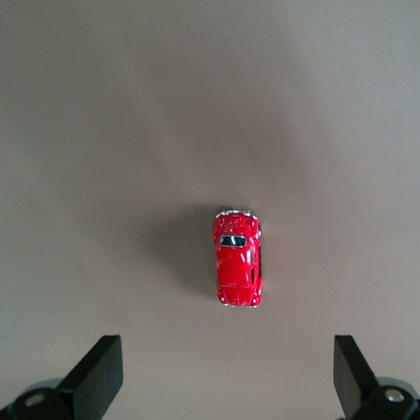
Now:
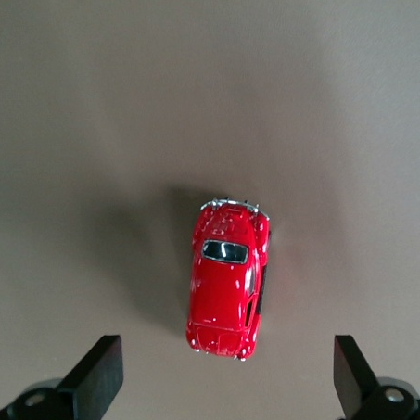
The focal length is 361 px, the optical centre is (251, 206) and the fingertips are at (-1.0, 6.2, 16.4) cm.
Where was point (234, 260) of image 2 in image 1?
[239, 246]
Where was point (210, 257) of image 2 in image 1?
[225, 245]
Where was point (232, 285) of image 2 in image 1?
[240, 260]
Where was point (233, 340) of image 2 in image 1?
[246, 295]
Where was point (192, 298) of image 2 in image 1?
[218, 272]
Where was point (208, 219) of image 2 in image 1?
[221, 223]
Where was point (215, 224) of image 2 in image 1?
[226, 226]
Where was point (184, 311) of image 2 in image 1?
[214, 281]
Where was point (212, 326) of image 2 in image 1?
[233, 286]
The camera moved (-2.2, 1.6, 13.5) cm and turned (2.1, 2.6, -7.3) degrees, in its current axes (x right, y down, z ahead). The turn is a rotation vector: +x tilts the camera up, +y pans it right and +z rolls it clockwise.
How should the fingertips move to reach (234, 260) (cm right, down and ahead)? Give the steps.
Match in image 1: (239, 246)
Lens distortion: small
Corrected for the turn = (239, 246) rotated by (-2.1, -2.6, 7.3) degrees = (217, 257)
Shift in x = 217 - 234 = -17 px
Pixels from centre = 217 - 251 = -34 px
Depth = (focal length * move right - pixels from centre * move ahead) / shift = (361 * (-2.2) - (-34) * 13.5) / (-17) = (-794.2 - (-459)) / (-17) = -335.2 / (-17) = 19.7 cm
Right of the camera = (x - centre x) * depth / focal length = (234 - 251) * 19.7 / 361 = -0.9 cm
Down from the camera = (y - centre y) * depth / focal length = (260 - 206) * 19.7 / 361 = 2.9 cm
Offset = (right, down, depth) - fingertips = (-0.9, 2.9, 19.7) - (-1.0, 6.2, 16.4) = (0.1, -3.3, 3.3) cm
Is that point where the fingertips would close? no
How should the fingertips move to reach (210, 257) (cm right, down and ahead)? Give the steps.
Match in image 1: (225, 245)
Lens distortion: small
Corrected for the turn = (225, 245) rotated by (-2.1, -2.6, 7.3) degrees = (203, 254)
Shift in x = 203 - 210 = -7 px, too small to triangulate
Estimated depth: about 19.8 cm
Right of the camera = (x - centre x) * depth / focal length = (210 - 251) * 19.8 / 361 = -2.2 cm
Down from the camera = (y - centre y) * depth / focal length = (257 - 206) * 19.8 / 361 = 2.8 cm
Offset = (right, down, depth) - fingertips = (-2.2, 2.8, 19.8) - (-1.0, 6.2, 16.4) = (-1.2, -3.4, 3.4) cm
Is that point where the fingertips would close? no
